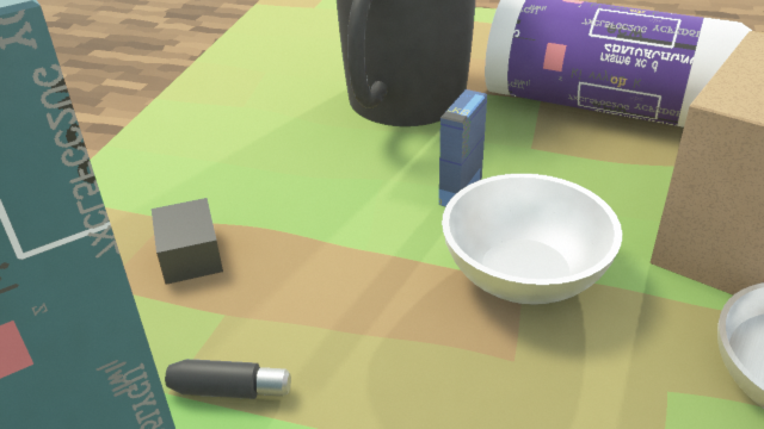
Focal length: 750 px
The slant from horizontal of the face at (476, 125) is 90 deg.
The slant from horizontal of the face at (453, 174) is 90 deg.
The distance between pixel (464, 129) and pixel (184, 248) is 151 millimeters.
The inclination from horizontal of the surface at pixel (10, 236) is 90 deg.
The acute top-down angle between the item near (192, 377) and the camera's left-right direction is 6 deg.
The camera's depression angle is 38 deg.
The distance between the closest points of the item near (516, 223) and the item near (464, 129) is 16 millimeters.
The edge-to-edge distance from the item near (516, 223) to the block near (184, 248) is 109 millimeters.
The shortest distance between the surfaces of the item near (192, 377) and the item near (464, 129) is 142 millimeters.
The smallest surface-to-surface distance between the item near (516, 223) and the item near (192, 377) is 90 millimeters.
